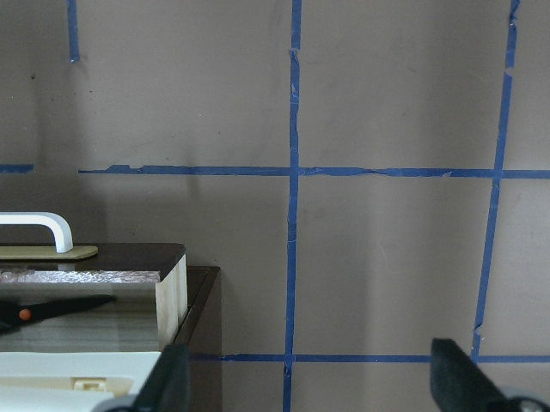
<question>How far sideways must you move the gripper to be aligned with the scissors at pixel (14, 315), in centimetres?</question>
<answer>24.9 centimetres to the left, roughly.</answer>
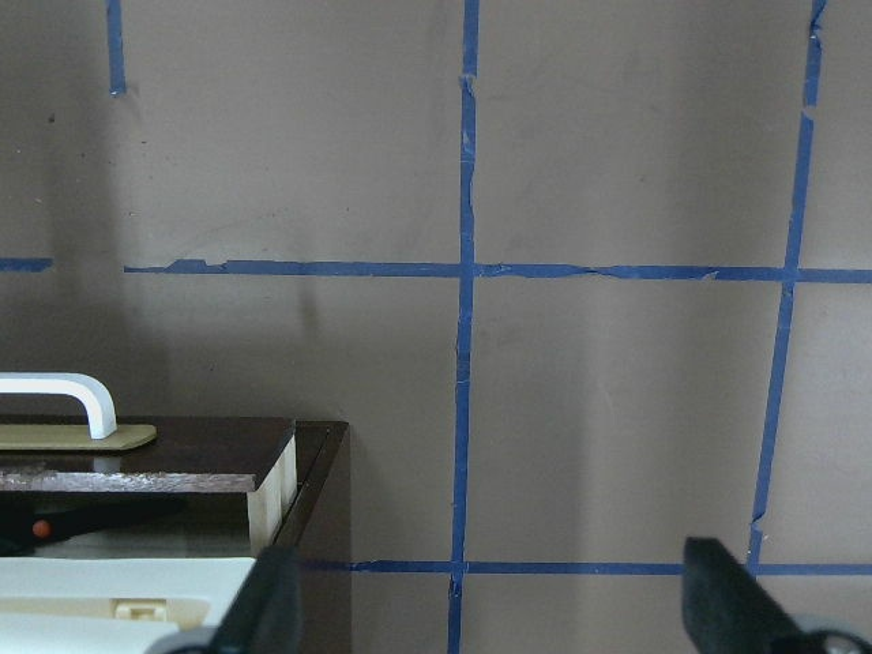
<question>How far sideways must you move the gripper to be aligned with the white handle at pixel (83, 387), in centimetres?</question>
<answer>21.1 centimetres to the left, roughly.</answer>
